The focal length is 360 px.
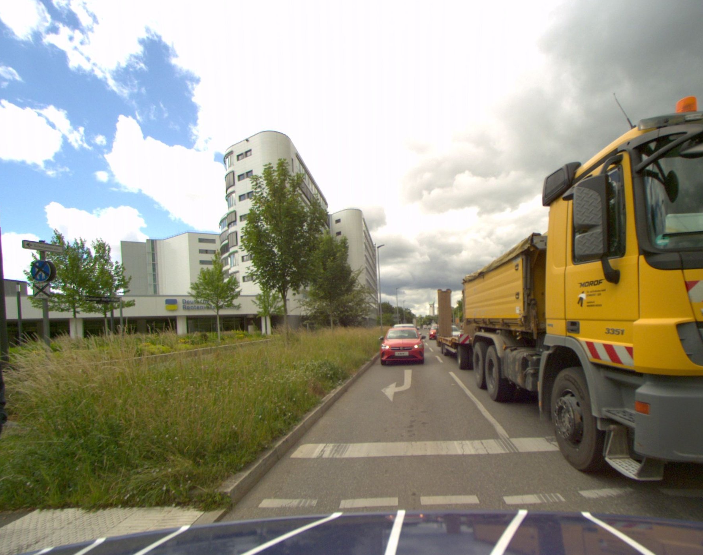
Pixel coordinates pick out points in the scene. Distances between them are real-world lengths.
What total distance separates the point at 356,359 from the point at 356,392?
141 inches

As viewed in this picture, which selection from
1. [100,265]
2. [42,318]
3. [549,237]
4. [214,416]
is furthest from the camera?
[42,318]

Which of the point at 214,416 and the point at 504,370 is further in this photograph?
the point at 504,370

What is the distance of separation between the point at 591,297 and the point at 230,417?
4088 millimetres

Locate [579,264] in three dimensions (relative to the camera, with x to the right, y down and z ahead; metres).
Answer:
(1.84, -0.12, 2.72)

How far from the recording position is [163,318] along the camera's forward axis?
175 feet

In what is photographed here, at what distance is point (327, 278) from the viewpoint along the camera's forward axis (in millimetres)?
20630

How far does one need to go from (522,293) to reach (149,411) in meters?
5.18

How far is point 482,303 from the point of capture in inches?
273

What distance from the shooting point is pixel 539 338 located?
14.7 feet

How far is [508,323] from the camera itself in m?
5.11

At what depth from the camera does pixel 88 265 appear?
2270 centimetres

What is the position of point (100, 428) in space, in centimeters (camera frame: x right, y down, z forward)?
(-246, 151, 378)

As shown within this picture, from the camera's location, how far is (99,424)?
391 centimetres

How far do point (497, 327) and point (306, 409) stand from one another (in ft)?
11.6

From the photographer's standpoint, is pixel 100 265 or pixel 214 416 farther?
pixel 100 265

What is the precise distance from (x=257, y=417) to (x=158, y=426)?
3.83ft

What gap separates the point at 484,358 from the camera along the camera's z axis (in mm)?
6939

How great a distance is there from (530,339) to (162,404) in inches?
197

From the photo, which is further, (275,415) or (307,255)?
(307,255)

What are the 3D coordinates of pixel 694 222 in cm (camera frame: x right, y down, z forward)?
(402, -67, 383)

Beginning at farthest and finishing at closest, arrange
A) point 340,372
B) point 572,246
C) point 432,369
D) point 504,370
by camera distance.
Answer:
point 432,369, point 340,372, point 504,370, point 572,246

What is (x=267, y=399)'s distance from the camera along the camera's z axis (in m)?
5.52
